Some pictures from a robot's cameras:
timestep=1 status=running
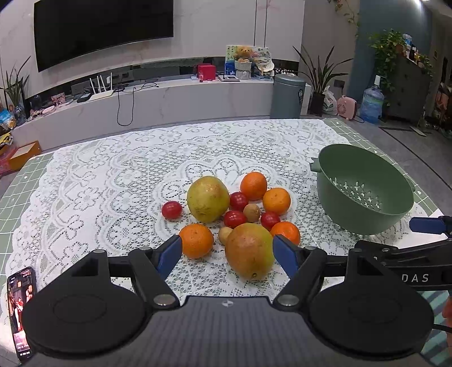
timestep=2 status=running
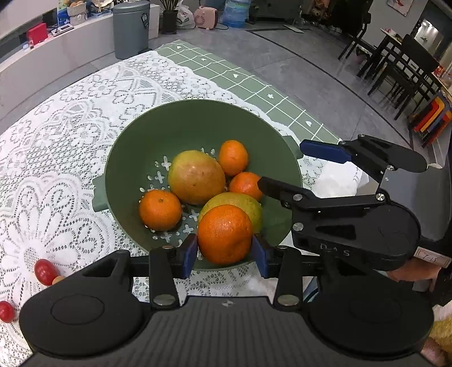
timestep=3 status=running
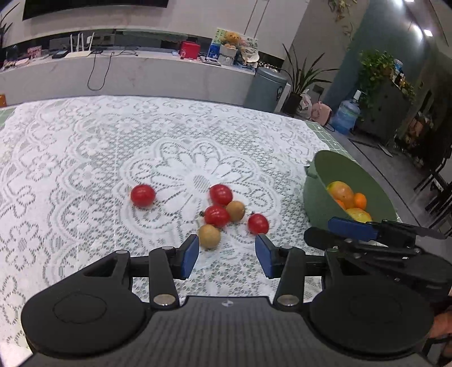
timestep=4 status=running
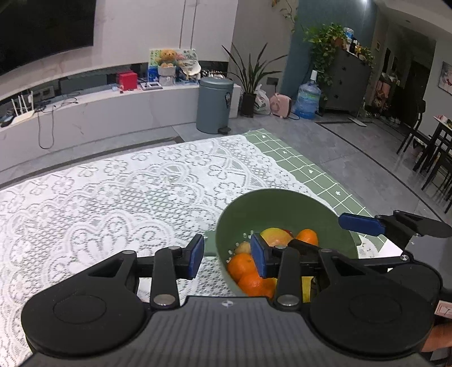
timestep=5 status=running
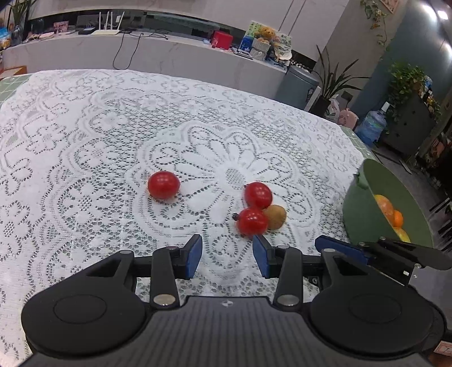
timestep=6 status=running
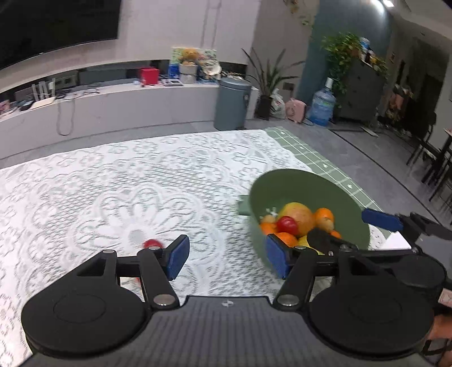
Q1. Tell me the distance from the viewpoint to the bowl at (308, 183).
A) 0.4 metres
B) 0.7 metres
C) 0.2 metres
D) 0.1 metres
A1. A

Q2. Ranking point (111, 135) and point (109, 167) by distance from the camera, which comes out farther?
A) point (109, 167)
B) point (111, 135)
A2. B

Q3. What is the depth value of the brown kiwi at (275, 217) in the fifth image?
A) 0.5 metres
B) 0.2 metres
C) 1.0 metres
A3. B

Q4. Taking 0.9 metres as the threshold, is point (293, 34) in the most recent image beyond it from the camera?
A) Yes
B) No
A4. A

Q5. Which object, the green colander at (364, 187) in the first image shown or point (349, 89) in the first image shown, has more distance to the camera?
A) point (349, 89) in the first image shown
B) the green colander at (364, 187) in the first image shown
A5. A

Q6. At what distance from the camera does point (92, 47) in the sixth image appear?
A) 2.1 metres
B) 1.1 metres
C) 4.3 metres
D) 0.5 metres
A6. B

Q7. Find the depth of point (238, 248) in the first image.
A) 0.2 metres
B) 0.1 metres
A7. A

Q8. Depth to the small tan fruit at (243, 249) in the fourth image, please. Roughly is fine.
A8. 0.3 metres

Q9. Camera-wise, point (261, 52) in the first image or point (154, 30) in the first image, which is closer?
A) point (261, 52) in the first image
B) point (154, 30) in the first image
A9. B

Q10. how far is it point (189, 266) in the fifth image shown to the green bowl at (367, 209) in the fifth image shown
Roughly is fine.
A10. 0.2 metres

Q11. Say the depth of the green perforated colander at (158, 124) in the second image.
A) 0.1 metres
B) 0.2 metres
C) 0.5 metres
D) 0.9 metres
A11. B

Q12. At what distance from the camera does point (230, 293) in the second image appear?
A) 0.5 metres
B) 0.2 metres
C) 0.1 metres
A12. B

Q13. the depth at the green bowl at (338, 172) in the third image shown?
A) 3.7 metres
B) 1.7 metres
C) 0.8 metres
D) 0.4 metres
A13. D

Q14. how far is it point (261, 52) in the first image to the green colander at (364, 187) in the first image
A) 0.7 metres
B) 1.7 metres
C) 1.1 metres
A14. B

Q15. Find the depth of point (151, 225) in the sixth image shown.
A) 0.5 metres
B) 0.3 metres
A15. B

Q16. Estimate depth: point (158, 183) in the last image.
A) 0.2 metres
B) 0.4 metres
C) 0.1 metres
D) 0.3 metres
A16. B

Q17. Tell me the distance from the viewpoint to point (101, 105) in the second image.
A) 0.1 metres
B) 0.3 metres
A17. B

